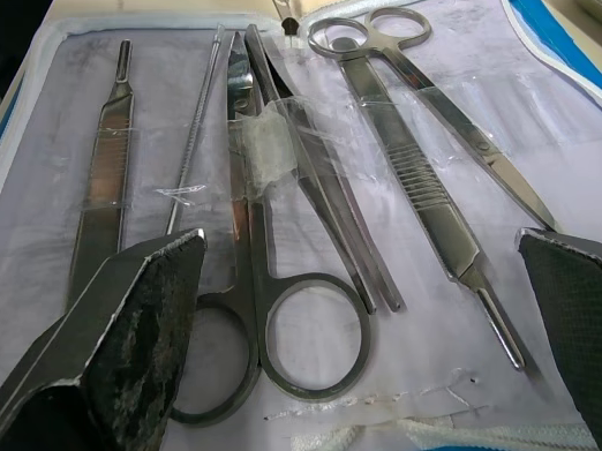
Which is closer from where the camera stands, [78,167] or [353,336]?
[353,336]

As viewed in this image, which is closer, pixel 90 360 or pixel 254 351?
pixel 90 360

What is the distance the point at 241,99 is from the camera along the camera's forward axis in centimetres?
13.5

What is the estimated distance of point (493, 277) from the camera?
95 mm

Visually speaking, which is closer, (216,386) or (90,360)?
(90,360)

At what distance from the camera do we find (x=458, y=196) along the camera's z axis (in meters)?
0.11

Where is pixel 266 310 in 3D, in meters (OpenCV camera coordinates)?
(-0.007, 0.017, 0.094)

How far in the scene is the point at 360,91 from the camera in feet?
0.45

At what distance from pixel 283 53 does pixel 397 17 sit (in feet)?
0.15

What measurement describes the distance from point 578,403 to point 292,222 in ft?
0.22

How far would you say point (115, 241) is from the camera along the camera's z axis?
0.344 ft

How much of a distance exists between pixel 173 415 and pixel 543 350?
7.0 centimetres

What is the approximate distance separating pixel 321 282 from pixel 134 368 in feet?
0.14

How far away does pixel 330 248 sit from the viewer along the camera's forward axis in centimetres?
10.4

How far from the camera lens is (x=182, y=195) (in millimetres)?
113

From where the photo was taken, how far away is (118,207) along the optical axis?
0.11m

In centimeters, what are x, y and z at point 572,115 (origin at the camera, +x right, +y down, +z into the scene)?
(7.5, -3.0, 12.0)

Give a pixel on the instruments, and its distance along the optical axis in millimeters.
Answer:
(262,291), 96 millimeters
